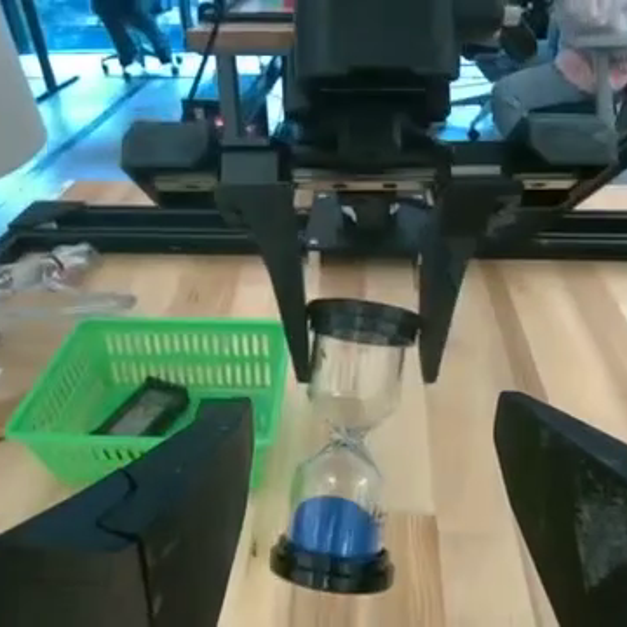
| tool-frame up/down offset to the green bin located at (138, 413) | 133 millimeters down |
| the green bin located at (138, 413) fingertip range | 305 millimeters |
